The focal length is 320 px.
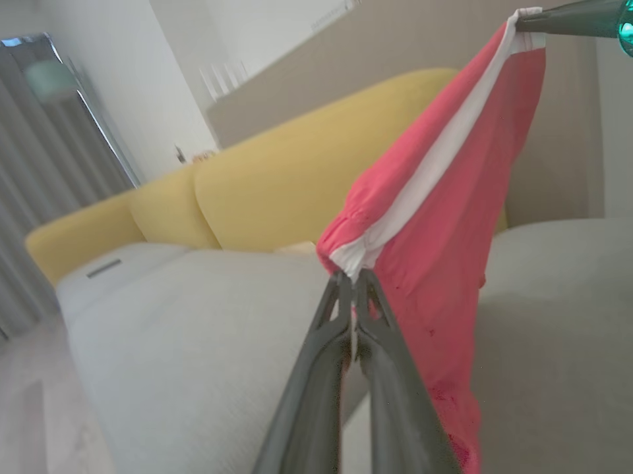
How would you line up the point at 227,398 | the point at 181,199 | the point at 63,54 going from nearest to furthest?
1. the point at 227,398
2. the point at 181,199
3. the point at 63,54

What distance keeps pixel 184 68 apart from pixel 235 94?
38.7 cm

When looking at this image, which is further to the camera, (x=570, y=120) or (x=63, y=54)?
(x=63, y=54)

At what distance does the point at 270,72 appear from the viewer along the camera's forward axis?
3.971ft

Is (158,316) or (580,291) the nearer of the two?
(580,291)

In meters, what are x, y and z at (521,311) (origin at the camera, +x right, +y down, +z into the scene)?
(0.239, 0.087, 0.347)

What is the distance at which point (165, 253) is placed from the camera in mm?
1552

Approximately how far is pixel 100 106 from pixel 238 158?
2.464 metres

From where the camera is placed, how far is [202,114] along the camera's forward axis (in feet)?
5.541

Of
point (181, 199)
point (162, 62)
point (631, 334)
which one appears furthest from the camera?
point (162, 62)

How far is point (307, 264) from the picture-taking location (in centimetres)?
79.1

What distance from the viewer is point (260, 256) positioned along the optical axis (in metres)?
1.001

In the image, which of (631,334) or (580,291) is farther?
(580,291)

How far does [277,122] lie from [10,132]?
278.5cm

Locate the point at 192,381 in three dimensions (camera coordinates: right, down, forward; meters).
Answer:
(-0.193, 0.228, 0.513)

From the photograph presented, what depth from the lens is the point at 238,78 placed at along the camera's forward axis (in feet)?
5.696

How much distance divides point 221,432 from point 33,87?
3153mm

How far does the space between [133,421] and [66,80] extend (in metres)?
3.026

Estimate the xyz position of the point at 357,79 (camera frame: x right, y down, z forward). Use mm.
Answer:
(123, -466, 959)

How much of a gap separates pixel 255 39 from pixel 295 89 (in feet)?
1.945

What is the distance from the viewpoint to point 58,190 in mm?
2990

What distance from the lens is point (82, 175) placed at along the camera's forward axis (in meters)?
3.096

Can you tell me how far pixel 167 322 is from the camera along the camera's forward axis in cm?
75.1
